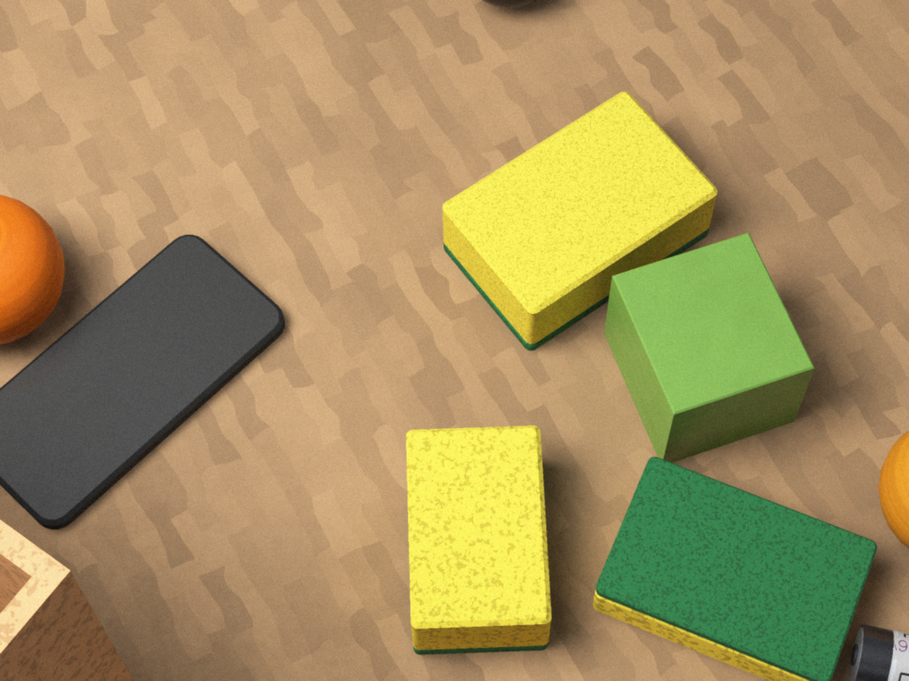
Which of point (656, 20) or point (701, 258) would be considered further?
point (656, 20)

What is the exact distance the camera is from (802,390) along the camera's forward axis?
0.798 meters

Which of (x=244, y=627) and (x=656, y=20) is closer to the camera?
(x=244, y=627)

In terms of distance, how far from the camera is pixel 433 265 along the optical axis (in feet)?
2.842

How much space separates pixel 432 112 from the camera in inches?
35.56

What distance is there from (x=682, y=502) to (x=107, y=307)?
0.272 m

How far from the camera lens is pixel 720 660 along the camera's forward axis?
30.80 inches

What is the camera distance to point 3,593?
64.5 cm

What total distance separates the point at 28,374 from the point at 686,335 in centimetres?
29.1

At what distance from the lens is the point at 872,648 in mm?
758

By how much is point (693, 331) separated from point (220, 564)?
0.224m

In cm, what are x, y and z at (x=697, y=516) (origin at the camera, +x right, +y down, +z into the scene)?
(10.1, 7.3, 78.3)

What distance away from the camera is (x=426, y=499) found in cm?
77.4

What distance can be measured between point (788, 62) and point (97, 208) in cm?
33.9

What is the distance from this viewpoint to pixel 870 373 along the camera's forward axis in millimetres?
840

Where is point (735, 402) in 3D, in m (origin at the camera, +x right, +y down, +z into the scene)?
(0.117, 0.026, 0.782)

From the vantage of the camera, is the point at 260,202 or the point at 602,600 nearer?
the point at 602,600
